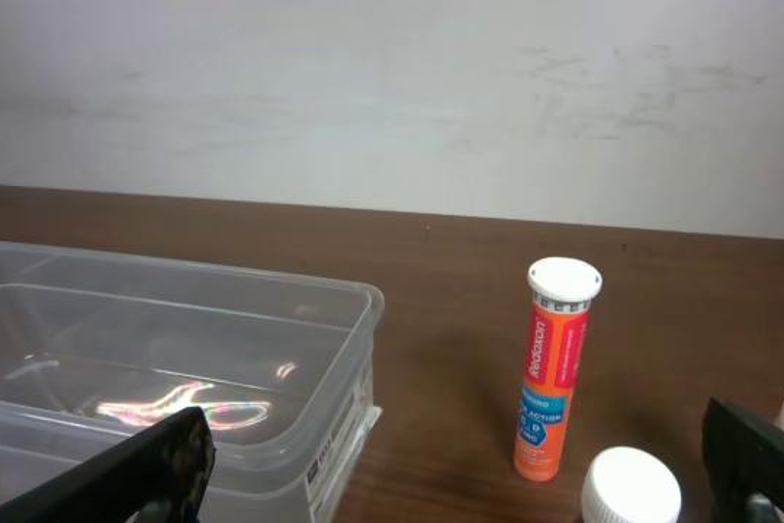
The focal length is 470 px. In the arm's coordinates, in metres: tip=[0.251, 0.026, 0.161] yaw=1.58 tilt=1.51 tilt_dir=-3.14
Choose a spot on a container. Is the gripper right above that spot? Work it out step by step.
Container: pixel (564, 278)
Going straight down, the gripper lands: below the image
Error right in the image ≈ 0.058 m
Error up in the image ≈ 0.124 m
Image right, in the arm's axes = (cos(yaw), sin(yaw)) = (cos(1.58), sin(1.58)) = (-0.009, 1.000)
Image up, in the arm's axes = (-sin(yaw), cos(yaw)) = (-1.000, -0.009)
Move = error right × image right + error up × image up = 0.058 × (-0.009, 1.000) + 0.124 × (-1.000, -0.009) = (-0.125, 0.057) m
New position = tip + move = (0.251, 0.026) + (-0.125, 0.057) = (0.126, 0.083) m
Length of the move = √((-0.125)² + 0.057²) = 0.137 m
Lined up (within 0.02 m)? 0.137 ≥ 0.02, so no
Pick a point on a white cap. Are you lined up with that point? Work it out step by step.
White cap: pixel (632, 493)
Going straight down, the gripper lands: below the image
Error right in the image ≈ 0.061 m
Error up in the image ≈ 0.029 m
Image right, in the arm's axes = (cos(yaw), sin(yaw)) = (cos(1.58), sin(1.58)) = (-0.009, 1.000)
Image up, in the arm's axes = (-sin(yaw), cos(yaw)) = (-1.000, -0.009)
Move = error right × image right + error up × image up = 0.061 × (-0.009, 1.000) + 0.029 × (-1.000, -0.009) = (-0.030, 0.061) m
New position = tip + move = (0.251, 0.026) + (-0.030, 0.061) = (0.221, 0.087) m
Length of the move = √((-0.030)² + 0.061²) = 0.068 m
Lined up (within 0.02 m)? 0.068 ≥ 0.02, so no
